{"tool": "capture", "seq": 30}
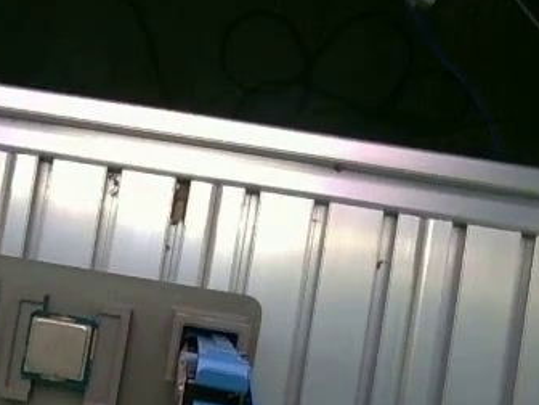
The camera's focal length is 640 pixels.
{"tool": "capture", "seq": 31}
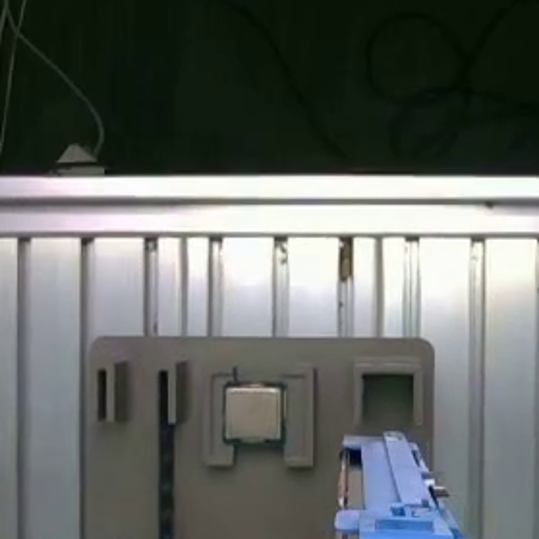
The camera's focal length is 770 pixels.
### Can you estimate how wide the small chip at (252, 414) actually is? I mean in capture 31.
35 millimetres.

